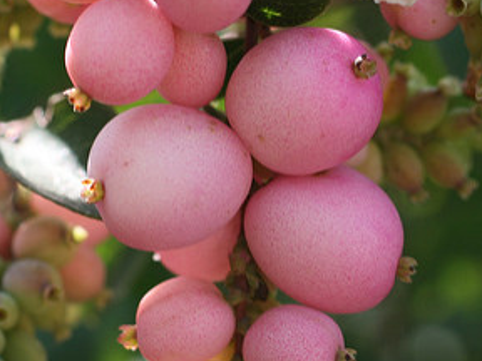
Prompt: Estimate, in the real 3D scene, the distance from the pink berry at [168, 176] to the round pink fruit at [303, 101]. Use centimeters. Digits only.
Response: 1.1

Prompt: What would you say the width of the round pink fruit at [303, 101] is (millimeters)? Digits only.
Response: 11

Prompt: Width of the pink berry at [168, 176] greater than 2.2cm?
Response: No

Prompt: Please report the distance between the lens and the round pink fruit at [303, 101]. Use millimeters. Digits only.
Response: 111

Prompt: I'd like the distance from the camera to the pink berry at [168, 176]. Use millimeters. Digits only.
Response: 110

